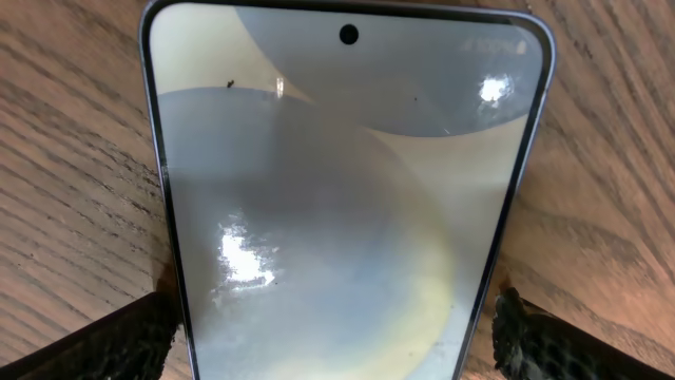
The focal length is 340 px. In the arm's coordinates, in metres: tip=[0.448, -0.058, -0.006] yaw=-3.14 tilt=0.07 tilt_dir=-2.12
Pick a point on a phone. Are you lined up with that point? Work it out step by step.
Phone: pixel (338, 190)
Going straight down, the gripper lands at: (335, 311)
Offset right in the image ≈ 0.000 m
Offset up in the image ≈ 0.039 m
Image right, in the arm's axes = (cos(yaw), sin(yaw)) = (cos(-3.14), sin(-3.14)) = (-1.000, -0.002)
Image up, in the arm's axes = (-sin(yaw), cos(yaw)) = (0.002, -1.000)
Move = offset right · image right + offset up · image up = 0.000 · (-1.000, -0.002) + 0.039 · (0.002, -1.000) = (0.000, -0.039) m
Target = tip + move = (0.448, -0.058) + (0.000, -0.039) = (0.448, -0.097) m
Length of the move = √(0.000² + (-0.039)²) = 0.039 m
Lined up (within 0.02 m)? 0.039 ≥ 0.02, so no
